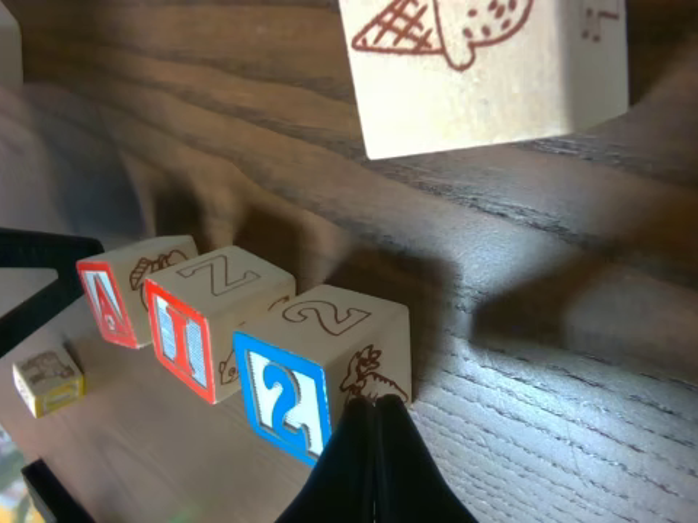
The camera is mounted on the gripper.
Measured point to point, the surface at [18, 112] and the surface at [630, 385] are 11.0 inches apart.
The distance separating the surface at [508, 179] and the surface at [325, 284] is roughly 2.3 inches.
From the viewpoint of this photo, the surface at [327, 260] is 4.9 inches away.
